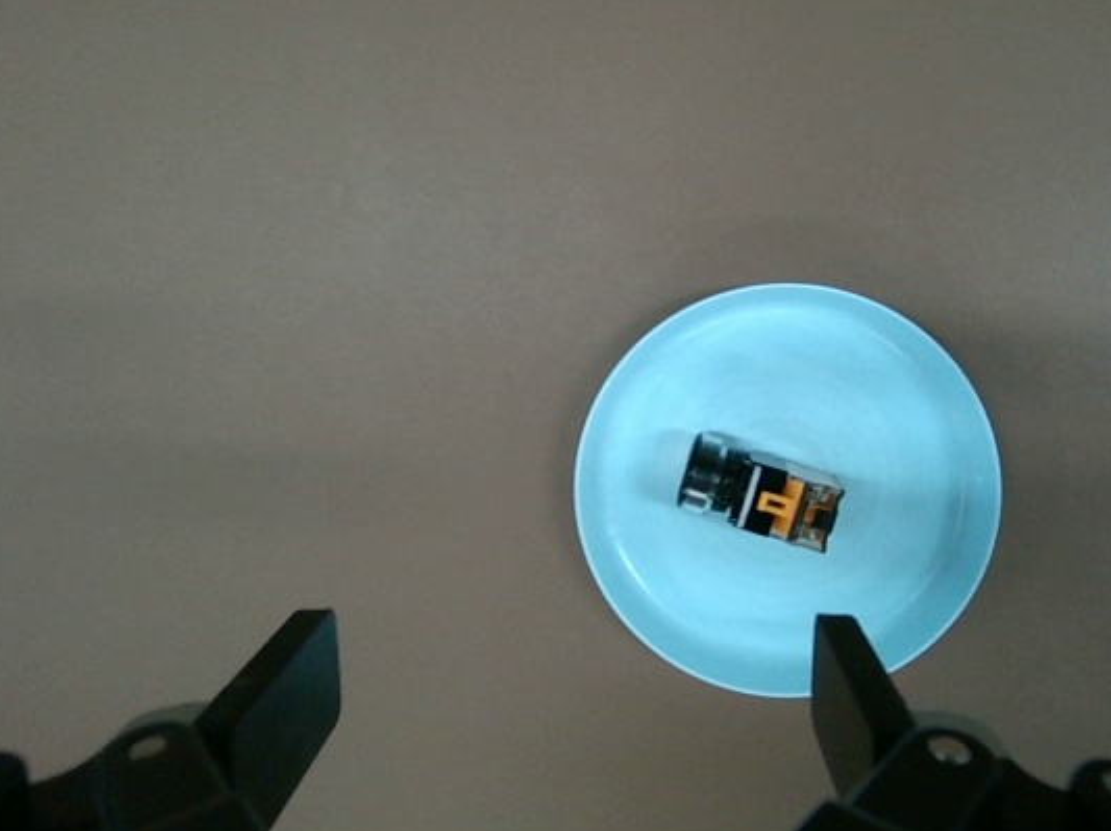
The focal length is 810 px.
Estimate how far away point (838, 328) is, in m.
0.358
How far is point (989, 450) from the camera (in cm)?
34.8
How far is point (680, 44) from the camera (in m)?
0.366
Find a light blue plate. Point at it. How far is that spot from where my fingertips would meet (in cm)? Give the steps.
Where the fingertips would meet: pixel (575, 657), depth ≈ 16.4 cm
Light blue plate: pixel (811, 373), depth ≈ 36.5 cm
Forward = object depth - fingertip depth = 36.5 - 16.4 = 20.1 cm
Right of the fingertips ≈ 9.4 cm
Down from the fingertips ≈ -5.3 cm
Distance = √(forward² + right² + down²) = √(20.1² + 9.4² + (-5.3)²) = 22.8 cm
